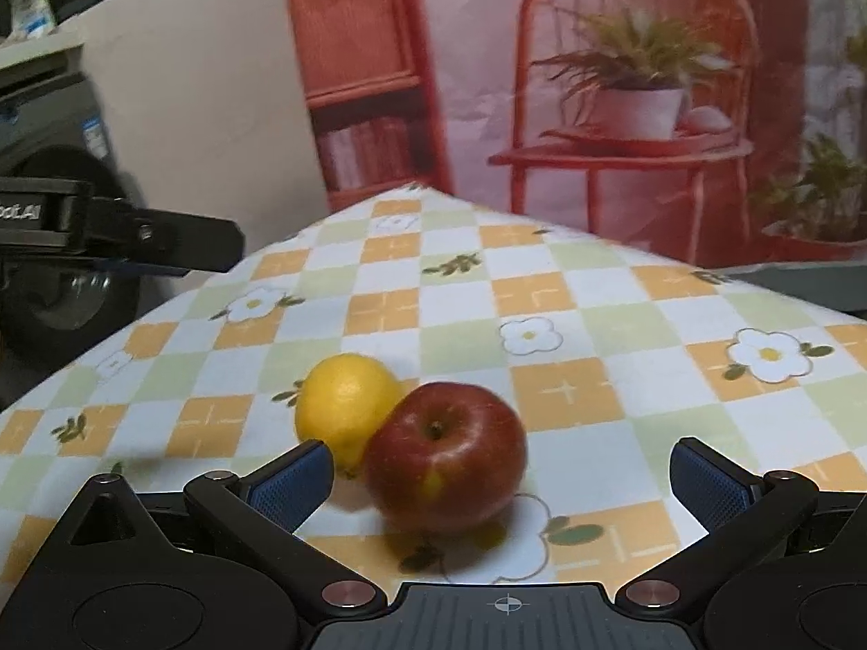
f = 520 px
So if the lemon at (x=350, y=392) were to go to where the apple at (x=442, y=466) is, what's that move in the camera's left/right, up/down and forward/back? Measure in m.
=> 0.047 m right, then 0.021 m down, then 0.044 m back.
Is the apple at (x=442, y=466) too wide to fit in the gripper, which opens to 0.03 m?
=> Yes.
